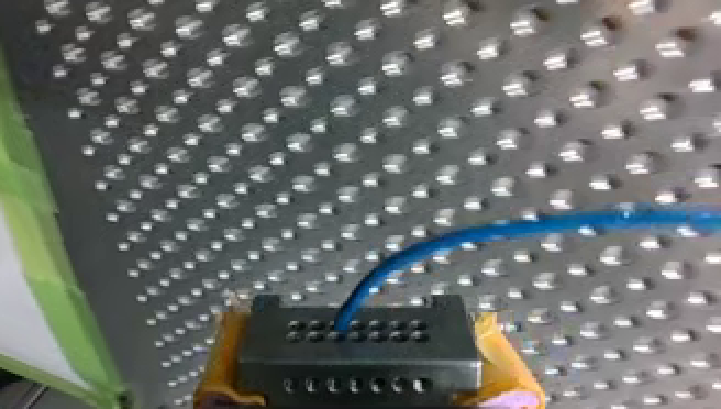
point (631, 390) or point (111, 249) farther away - point (111, 249)
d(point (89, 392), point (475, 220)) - 36.7cm
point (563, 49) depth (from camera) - 20.0cm
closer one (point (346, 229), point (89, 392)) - point (346, 229)
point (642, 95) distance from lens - 20.0cm
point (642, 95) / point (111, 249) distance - 27.6cm
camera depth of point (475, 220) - 25.0cm
